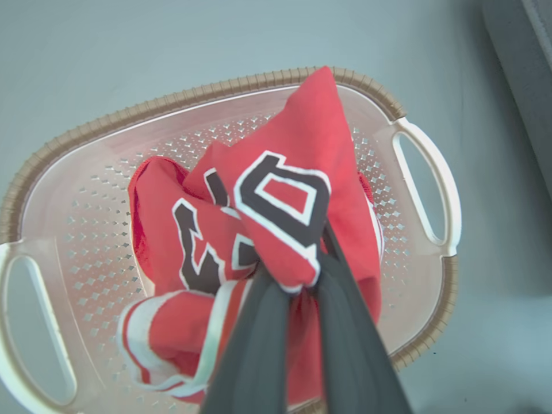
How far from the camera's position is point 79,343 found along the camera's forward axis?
8.72 inches

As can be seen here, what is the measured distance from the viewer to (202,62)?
1.241 ft

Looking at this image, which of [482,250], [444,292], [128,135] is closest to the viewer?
[444,292]

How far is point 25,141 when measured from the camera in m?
0.36

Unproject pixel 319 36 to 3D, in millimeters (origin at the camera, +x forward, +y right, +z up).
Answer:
(391, 63, 246)

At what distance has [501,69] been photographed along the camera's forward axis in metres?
0.41

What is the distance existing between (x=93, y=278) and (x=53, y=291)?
3.9cm

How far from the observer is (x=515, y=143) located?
395 millimetres

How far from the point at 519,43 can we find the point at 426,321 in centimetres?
35.4

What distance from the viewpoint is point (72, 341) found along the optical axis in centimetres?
21.7

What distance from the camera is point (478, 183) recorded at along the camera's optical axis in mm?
388

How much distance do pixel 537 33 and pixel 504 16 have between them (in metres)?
0.06

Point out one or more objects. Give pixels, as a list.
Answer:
- basket (114,117)
- clothing (298,131)

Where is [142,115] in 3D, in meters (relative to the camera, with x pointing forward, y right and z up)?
(0.215, -0.097, 0.067)

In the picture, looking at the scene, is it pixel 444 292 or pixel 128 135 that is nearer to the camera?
pixel 444 292

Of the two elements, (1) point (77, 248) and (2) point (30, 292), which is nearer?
(1) point (77, 248)

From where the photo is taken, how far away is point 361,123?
0.24m

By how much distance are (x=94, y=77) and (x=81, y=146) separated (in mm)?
215
